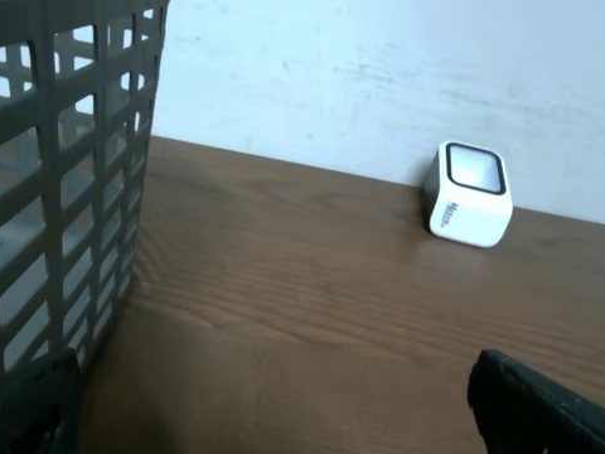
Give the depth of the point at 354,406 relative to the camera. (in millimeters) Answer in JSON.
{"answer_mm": 280}

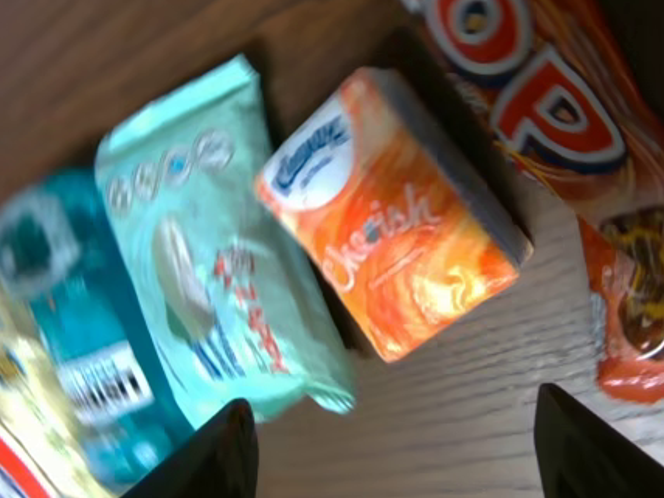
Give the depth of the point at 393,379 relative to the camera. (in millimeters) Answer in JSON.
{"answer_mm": 185}

